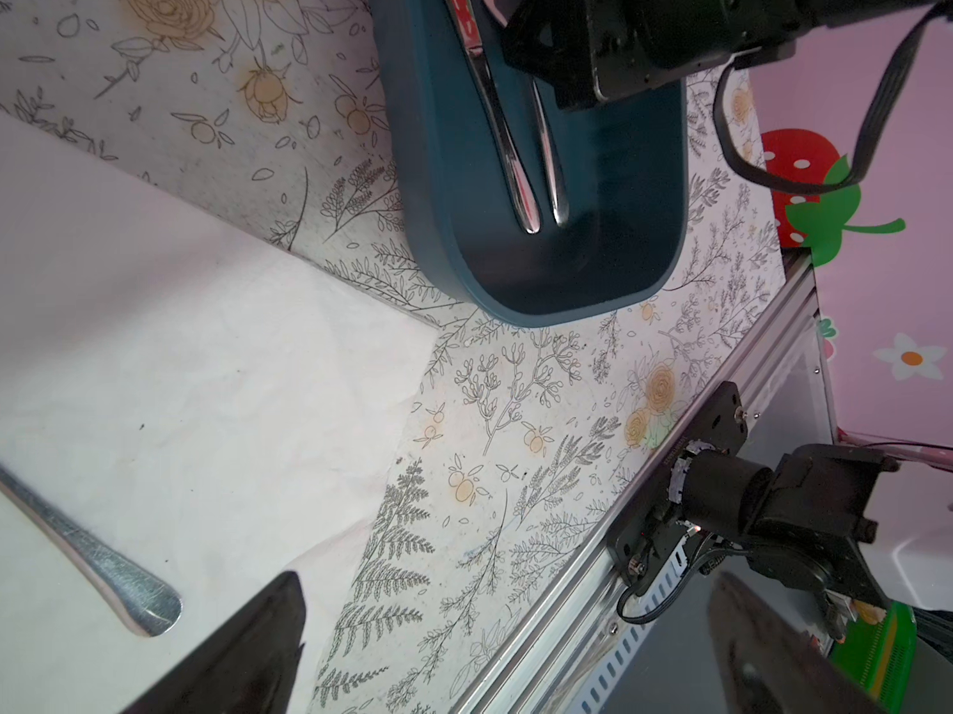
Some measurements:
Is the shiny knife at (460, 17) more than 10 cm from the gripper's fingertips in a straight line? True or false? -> True
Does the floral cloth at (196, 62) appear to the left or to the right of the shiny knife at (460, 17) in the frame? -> left
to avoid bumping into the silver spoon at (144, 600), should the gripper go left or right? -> right
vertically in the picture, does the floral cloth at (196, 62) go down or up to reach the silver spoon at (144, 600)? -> down
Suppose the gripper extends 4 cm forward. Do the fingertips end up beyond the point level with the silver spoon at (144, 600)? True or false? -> False
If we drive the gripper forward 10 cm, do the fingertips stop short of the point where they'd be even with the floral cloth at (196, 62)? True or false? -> True
